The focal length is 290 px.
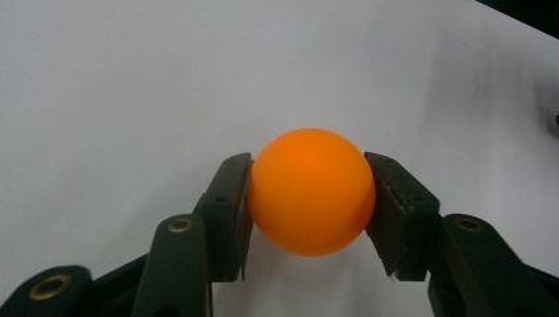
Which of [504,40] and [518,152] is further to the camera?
[504,40]

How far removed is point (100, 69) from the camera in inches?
6.05

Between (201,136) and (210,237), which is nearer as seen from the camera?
(210,237)

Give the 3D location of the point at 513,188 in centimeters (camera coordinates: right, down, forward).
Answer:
(13.9, 1.8, 16.8)

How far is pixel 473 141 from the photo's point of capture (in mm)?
181

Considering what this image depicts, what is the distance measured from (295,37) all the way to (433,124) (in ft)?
0.355

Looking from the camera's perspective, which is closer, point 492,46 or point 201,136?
point 201,136

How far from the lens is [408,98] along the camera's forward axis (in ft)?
0.622

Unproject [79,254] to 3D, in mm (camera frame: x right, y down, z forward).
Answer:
(-76, 36, 107)

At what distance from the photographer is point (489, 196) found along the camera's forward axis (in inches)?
6.36

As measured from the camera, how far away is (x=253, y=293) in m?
0.112

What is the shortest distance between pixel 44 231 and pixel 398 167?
130 mm

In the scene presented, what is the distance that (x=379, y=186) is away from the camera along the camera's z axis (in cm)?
7.7

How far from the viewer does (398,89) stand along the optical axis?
19.2 centimetres

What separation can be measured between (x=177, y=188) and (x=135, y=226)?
0.023 meters

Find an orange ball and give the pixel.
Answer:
[310,190]

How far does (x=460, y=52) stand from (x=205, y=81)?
0.672ft

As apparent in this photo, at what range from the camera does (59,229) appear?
0.111 m
